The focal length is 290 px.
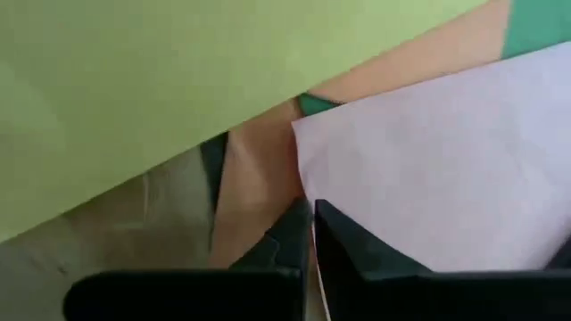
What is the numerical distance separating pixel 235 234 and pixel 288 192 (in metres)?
0.03

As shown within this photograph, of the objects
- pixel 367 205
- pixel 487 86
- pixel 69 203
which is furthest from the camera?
pixel 487 86

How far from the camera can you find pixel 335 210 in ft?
0.30

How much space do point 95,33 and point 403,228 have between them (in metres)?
0.14

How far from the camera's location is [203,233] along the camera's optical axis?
0.10 m

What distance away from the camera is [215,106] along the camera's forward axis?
0.318 feet

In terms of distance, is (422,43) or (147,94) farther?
(422,43)

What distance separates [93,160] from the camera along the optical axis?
82 millimetres

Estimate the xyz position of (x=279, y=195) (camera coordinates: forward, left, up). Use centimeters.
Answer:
(11.1, 0.2, -1.3)

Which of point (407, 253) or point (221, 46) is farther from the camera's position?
point (407, 253)

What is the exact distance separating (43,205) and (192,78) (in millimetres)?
55

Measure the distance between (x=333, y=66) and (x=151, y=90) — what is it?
0.07 m

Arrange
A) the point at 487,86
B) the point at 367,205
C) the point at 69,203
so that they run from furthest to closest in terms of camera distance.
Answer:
the point at 487,86
the point at 367,205
the point at 69,203

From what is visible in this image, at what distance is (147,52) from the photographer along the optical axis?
0.284 ft

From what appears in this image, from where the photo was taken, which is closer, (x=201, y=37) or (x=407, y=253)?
(x=201, y=37)

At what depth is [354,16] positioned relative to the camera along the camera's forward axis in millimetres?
119

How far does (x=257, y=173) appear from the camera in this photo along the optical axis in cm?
10.6

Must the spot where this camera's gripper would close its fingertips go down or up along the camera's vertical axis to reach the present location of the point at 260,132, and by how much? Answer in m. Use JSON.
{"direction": "up", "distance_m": 0.029}

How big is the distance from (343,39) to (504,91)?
0.10 metres

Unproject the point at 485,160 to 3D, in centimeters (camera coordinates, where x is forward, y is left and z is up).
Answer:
(15.8, -11.0, 0.1)

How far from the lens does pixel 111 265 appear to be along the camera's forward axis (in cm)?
8.6

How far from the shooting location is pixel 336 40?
0.382 ft

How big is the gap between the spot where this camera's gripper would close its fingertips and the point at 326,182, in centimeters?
1.6

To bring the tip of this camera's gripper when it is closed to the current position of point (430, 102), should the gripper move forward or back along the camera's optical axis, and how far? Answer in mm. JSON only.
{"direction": "forward", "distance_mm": 30}

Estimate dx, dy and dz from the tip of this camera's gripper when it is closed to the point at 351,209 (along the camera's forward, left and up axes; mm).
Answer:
(16, -18, -3)

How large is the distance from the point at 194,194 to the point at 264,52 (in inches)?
2.19

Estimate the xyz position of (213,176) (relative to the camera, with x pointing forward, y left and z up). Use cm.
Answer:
(9.9, 2.4, -0.5)
